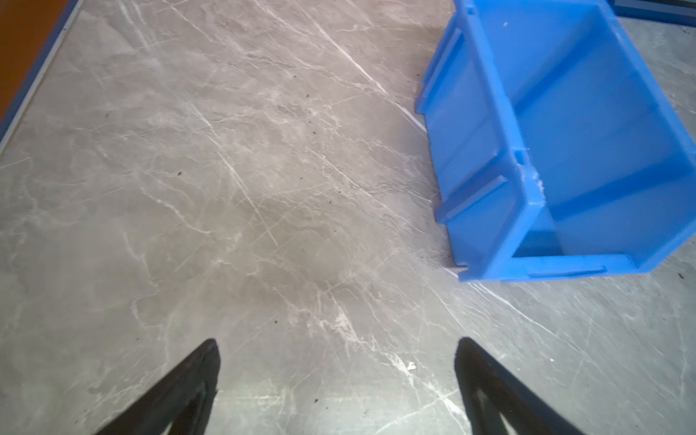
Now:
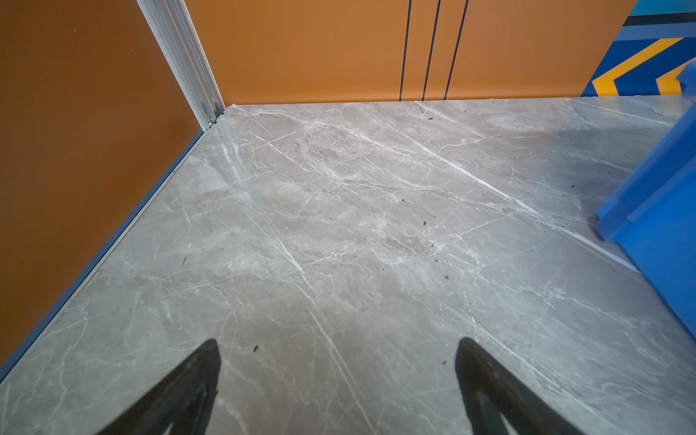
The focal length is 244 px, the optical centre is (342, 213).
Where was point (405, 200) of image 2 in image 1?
[296, 77]
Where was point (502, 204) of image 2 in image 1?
[366, 85]
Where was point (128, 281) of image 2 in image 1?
[58, 131]
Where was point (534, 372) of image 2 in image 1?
[349, 181]
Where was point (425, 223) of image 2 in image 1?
[308, 95]
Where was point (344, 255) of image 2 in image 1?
[244, 116]
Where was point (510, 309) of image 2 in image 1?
[348, 151]
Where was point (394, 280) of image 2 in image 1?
[279, 133]
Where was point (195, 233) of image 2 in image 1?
[111, 94]
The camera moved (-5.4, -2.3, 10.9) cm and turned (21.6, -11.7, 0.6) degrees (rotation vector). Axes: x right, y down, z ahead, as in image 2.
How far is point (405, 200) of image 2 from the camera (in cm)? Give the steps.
Same point in image 1: (296, 77)
Lens distortion: small, but non-square pixels can throw off triangulation
Depth by eye ≈ 24.5 cm
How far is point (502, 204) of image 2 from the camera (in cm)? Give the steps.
Same point in image 1: (366, 85)
Lens distortion: small, but non-square pixels can throw off triangulation
Depth by eye ≈ 23.2 cm
